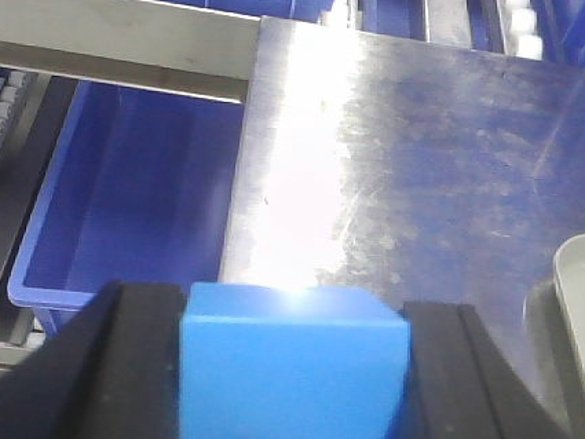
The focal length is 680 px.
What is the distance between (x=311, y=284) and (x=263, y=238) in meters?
0.04

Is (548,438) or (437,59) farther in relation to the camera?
(437,59)

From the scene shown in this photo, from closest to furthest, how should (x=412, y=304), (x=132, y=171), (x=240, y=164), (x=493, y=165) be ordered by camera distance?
(x=412, y=304)
(x=240, y=164)
(x=493, y=165)
(x=132, y=171)

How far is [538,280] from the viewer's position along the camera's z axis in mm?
377

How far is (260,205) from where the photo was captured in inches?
15.00

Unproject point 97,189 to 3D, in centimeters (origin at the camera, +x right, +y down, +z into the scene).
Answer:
(-29.5, -4.6, 101.4)

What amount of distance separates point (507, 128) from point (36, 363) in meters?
0.42

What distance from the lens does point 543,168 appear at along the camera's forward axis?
1.444 feet

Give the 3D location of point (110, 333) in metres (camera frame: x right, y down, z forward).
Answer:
(-0.026, 0.017, 0.098)

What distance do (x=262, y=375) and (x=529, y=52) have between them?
1.803 feet

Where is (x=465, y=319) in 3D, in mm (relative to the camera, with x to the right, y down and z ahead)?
(28, 16, 109)

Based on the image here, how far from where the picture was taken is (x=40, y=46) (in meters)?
0.55

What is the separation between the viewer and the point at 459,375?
9.5 centimetres

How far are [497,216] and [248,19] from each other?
23.9cm

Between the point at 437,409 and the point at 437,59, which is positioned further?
the point at 437,59

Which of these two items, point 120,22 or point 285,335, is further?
point 120,22

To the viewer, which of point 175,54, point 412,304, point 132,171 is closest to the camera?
point 412,304

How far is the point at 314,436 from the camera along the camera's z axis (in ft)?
0.33

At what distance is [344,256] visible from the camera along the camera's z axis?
367mm

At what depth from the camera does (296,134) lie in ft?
1.39

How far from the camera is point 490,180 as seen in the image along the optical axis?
42.4 cm

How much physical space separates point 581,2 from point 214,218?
619mm

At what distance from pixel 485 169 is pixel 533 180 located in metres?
0.03
